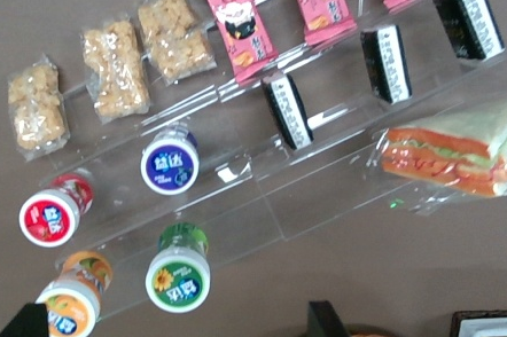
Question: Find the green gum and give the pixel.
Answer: (178,274)

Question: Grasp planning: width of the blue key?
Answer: I can't see the blue key here.

